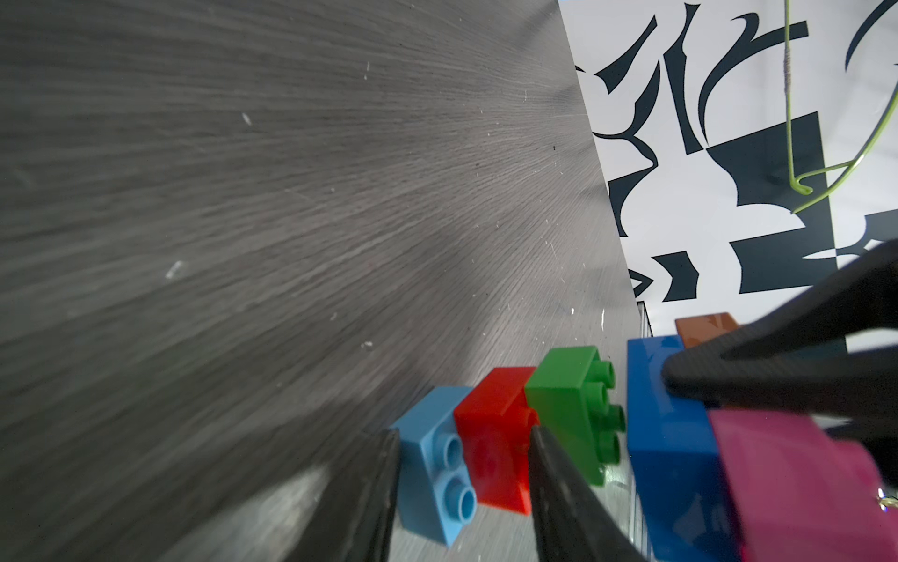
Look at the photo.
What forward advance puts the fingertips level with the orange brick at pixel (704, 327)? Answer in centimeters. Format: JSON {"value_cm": 2.8}
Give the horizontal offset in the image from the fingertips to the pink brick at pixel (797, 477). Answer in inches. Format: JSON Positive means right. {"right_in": 2.4}
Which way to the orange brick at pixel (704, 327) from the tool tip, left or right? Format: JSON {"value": "right"}
